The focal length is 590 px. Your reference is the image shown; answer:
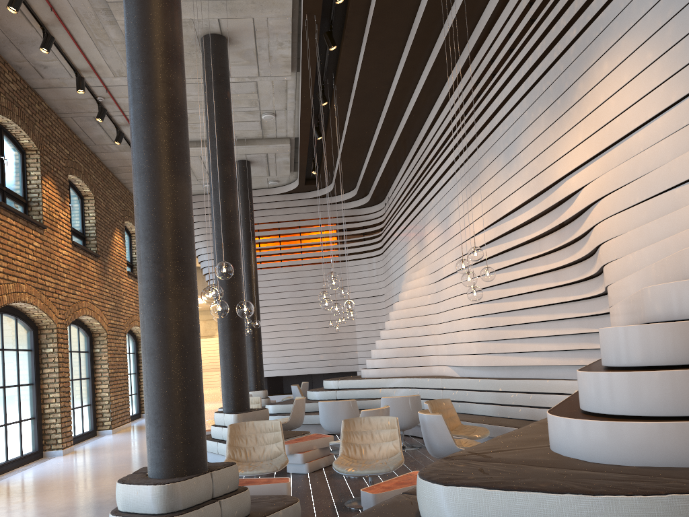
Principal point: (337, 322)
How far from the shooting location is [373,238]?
53.7 ft

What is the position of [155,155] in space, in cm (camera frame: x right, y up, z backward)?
(-115, 106, -376)

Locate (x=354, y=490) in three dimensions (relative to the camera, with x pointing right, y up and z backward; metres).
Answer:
(0.17, -1.72, -6.10)

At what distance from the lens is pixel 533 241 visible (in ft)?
22.2

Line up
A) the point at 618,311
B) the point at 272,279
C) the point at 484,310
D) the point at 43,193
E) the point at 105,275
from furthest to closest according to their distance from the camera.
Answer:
1. the point at 272,279
2. the point at 105,275
3. the point at 43,193
4. the point at 484,310
5. the point at 618,311

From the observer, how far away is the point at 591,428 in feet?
7.59

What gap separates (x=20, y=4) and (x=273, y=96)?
4497 mm

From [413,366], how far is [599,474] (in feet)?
28.2

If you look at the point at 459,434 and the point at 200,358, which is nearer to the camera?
the point at 200,358

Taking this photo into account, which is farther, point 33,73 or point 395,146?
point 395,146

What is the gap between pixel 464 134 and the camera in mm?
8267

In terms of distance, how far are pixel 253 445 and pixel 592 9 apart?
16.3 feet

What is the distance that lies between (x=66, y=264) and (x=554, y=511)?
35.3ft

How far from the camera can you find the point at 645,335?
2391 millimetres

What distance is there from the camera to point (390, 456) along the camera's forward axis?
5.66 metres

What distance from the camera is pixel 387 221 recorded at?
1511 cm

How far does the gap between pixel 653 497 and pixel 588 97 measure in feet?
13.4

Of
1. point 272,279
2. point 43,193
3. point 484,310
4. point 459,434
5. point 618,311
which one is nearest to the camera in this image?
point 618,311

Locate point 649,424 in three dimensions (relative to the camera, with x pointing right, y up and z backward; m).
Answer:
(1.14, -0.37, -2.16)

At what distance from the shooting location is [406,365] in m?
10.8

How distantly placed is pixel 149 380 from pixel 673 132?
377 cm

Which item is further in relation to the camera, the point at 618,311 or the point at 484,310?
the point at 484,310

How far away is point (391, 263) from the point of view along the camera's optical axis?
46.8 ft
